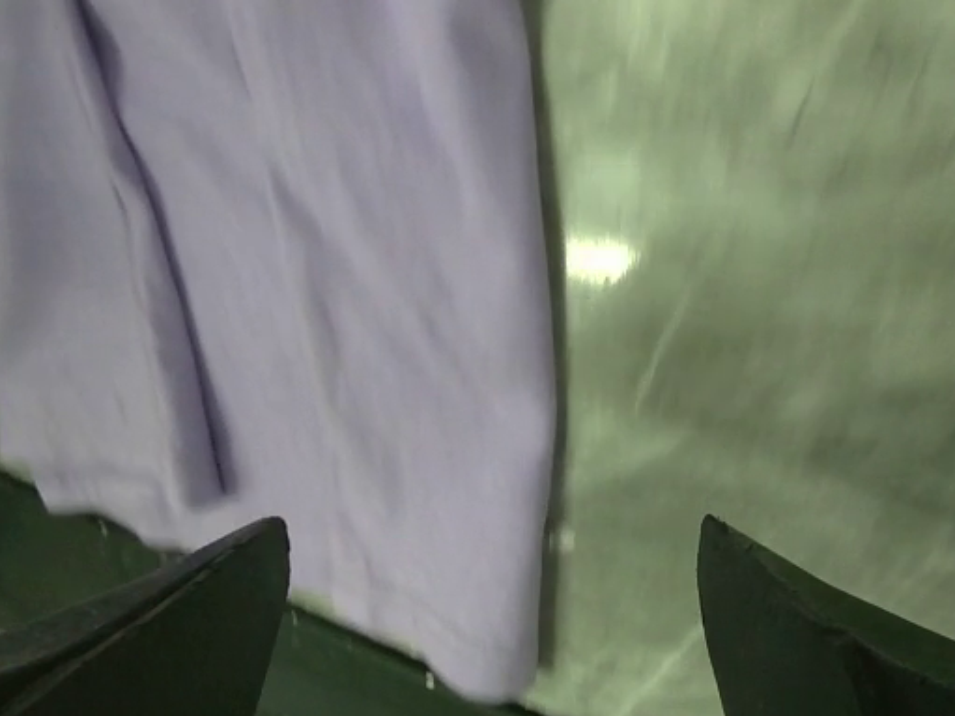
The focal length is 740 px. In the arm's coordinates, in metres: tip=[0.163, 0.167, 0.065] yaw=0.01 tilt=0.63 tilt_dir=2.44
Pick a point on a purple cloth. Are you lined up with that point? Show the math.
Purple cloth: at (249, 225)
Spot straight below the gripper: (603, 427)
Offset right in the picture ≈ -0.118 m
Offset up in the picture ≈ 0.043 m
Picture right, in the arm's axes = (cos(yaw), sin(yaw)) = (cos(0.01), sin(0.01)) = (1.000, 0.010)
Picture up, in the arm's axes = (-sin(yaw), cos(yaw)) = (-0.010, 1.000)
Move = offset right * picture right + offset up * picture up = -0.118 * (1.000, 0.010) + 0.043 * (-0.010, 1.000) = (-0.118, 0.042) m
Goal = tip + move = (0.163, 0.167) + (-0.118, 0.042) = (0.045, 0.209) m
Length of the move = sqrt((-0.118)^2 + 0.042^2) = 0.125 m
Lined up (within 0.02 m)? 0.125 >= 0.02, so no
